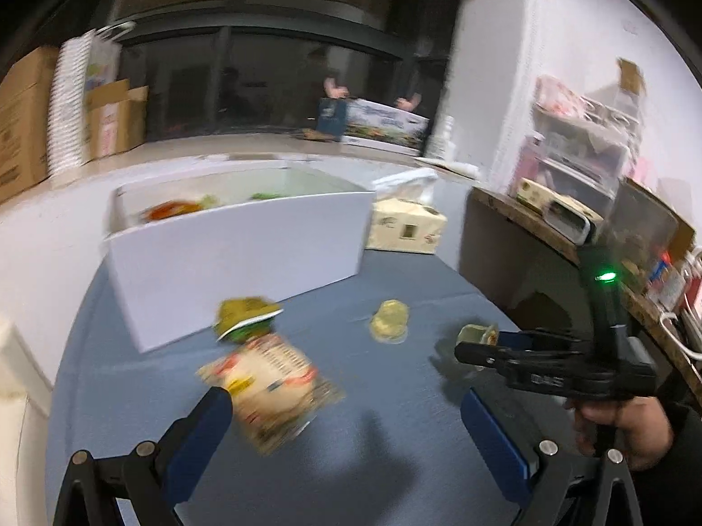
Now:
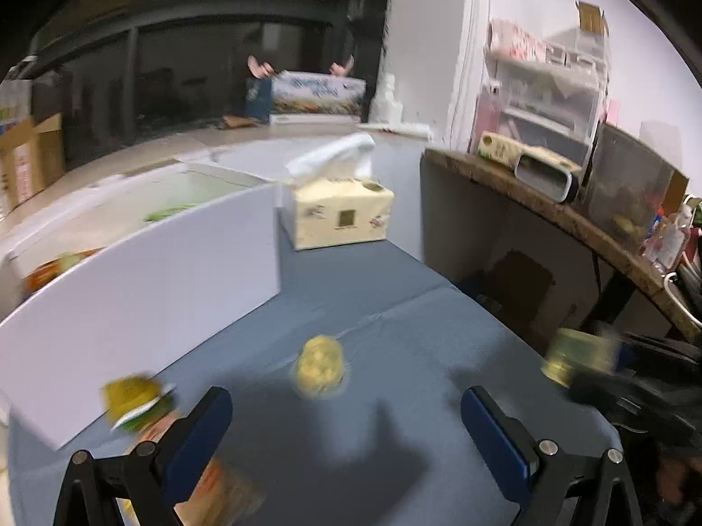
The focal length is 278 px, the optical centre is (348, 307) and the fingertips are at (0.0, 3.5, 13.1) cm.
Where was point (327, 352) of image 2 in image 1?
[397, 312]
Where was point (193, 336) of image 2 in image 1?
[291, 287]
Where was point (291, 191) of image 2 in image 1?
[372, 202]
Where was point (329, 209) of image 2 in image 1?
[398, 221]
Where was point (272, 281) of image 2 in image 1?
[353, 263]
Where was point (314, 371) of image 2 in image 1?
[385, 324]
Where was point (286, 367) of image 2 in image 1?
[362, 321]
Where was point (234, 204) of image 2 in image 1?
[339, 200]
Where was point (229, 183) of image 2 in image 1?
[330, 184]
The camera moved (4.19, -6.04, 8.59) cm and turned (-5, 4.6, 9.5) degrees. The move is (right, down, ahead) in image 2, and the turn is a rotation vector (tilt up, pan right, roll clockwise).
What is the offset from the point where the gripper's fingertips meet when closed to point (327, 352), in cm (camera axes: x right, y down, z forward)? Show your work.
Same point in image 1: (397, 312)
Lens distortion: small
Corrected for the turn = (397, 312) rotated by (5, -4.6, -9.5) degrees = (373, 282)
Parallax in y = 282 − 352 = -70 px
Pixels from centre = 282 − 307 = -25 px
Depth = (focal length × move down − pixels from centre × move ahead) / parallax = (278 × (-6.04) − (-25) × 8.59) / (-70) = (-1679.12 − (-214.75)) / (-70) = -1464.37 / (-70) = 20.9 cm
Right of the camera = (x − centre x) × depth / focal length = (327 − 348) × 20.9 / 278 = -1.6 cm
Down from the camera = (y − centre y) × depth / focal length = (352 − 307) × 20.9 / 278 = 3.4 cm
From the fingertips = (right, down, depth) − fingertips = (-1.6, 3.4, 20.9) − (0.0, 3.5, 13.1) = (-1.6, -0.1, 7.8) cm
Would closing now pinch that exact spot? no
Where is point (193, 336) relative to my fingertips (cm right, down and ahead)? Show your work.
Same point in image 1: (291, 287)
Lens distortion: too large to triangulate
Depth ≈ 21.0 cm
Right of the camera ≈ -13.3 cm
Down from the camera ≈ 2.4 cm
From the fingertips = (right, down, depth) − fingertips = (-13.3, 2.4, 21.0) − (0.0, 3.5, 13.1) = (-13.3, -1.1, 7.9) cm
Would closing now pinch that exact spot? no
